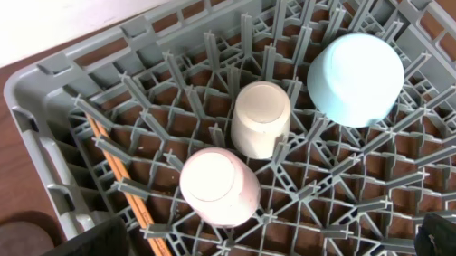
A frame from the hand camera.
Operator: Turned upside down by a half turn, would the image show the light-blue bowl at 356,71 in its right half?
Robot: No
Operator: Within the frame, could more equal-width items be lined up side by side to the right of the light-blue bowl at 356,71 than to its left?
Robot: No
